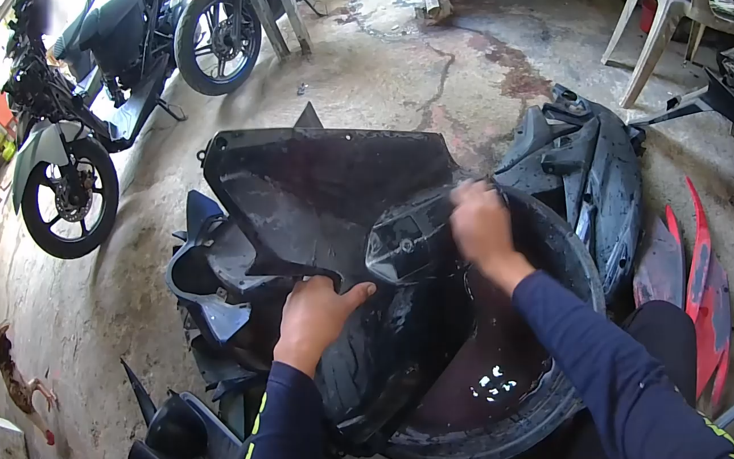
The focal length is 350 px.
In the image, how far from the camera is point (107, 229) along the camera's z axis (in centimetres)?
118.0

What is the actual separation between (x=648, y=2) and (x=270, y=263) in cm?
179.5

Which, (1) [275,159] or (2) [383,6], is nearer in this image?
(1) [275,159]

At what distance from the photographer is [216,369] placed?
676 millimetres

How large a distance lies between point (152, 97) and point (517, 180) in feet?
5.115

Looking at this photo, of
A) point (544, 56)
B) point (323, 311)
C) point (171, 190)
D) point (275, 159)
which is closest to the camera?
point (323, 311)

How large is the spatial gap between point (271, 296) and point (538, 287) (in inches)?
17.33

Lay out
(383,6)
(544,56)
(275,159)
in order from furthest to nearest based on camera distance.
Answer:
(383,6) → (544,56) → (275,159)

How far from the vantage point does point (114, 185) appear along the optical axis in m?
1.178

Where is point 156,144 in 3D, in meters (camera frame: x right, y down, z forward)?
(-1.026, -0.379, 1.428)

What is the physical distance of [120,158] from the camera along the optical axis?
1463mm

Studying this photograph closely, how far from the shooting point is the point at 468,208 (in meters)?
0.489

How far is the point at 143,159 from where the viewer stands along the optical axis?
4.601ft

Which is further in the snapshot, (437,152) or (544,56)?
(544,56)

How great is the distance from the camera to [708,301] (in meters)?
0.479

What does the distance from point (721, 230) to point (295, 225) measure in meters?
1.066

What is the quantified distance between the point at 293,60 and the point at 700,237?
151.3 centimetres

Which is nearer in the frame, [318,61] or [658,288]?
[658,288]

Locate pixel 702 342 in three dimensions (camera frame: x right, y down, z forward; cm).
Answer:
(68.7, 26.5, 45.0)

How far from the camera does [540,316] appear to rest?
1.206ft

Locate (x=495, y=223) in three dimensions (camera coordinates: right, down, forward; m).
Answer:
(0.177, -0.007, 0.463)

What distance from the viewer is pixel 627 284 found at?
0.586 m

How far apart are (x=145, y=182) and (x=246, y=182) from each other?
1.213 m
